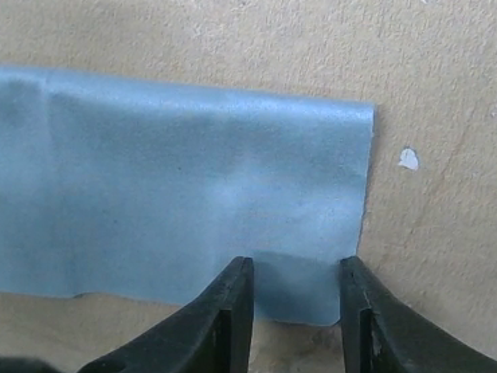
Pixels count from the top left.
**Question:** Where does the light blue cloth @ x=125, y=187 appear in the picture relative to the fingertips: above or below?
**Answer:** Above

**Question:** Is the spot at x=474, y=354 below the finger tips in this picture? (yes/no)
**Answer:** Yes

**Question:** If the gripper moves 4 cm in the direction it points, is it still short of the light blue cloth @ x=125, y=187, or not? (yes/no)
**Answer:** No

